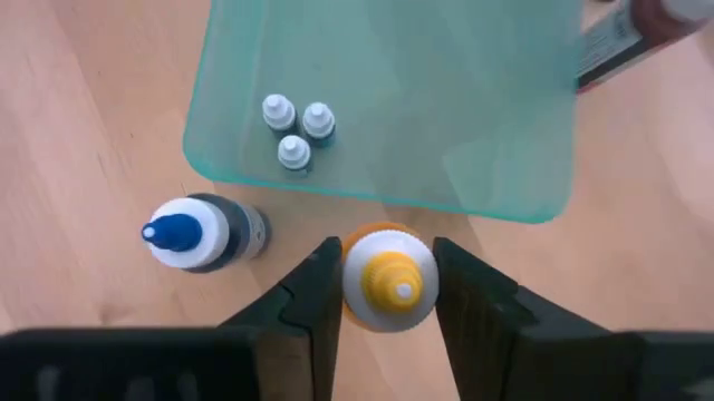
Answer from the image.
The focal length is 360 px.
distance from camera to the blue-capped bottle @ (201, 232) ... 138 mm
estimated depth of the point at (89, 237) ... 229 mm
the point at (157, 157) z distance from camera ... 236 mm
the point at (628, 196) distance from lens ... 246 mm
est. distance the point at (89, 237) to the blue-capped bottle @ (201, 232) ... 143 mm
